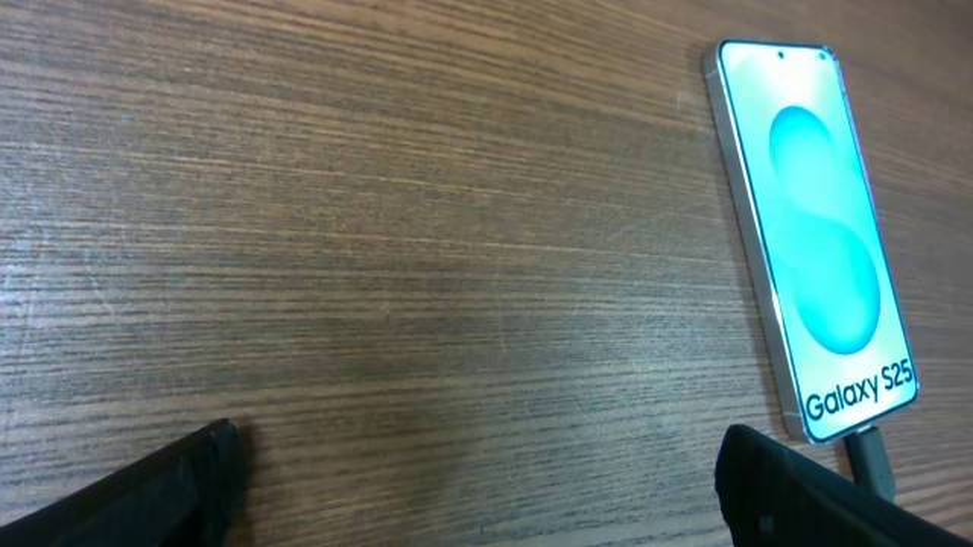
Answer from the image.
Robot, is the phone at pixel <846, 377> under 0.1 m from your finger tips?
No.

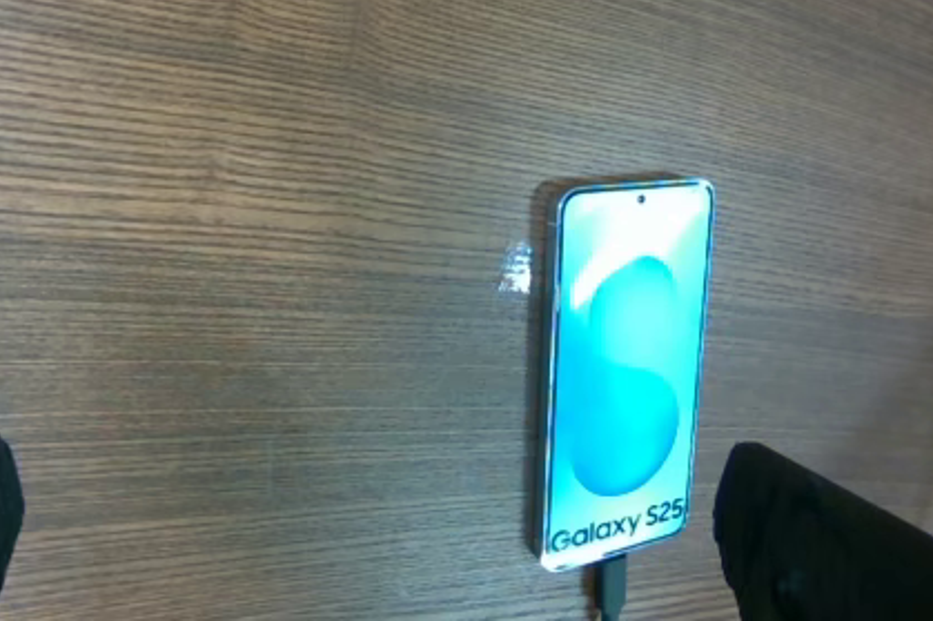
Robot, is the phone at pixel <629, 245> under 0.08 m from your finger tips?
No.

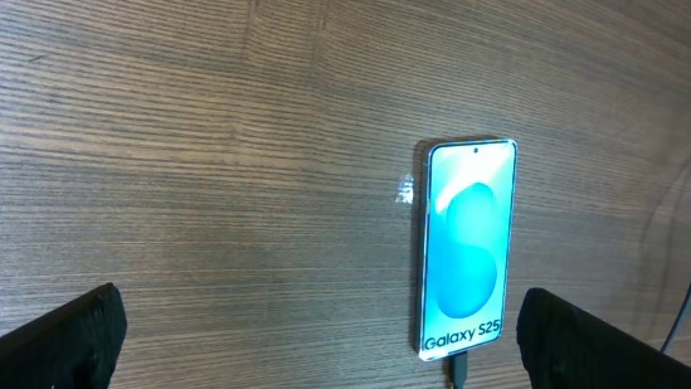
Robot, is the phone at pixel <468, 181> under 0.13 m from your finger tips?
No.

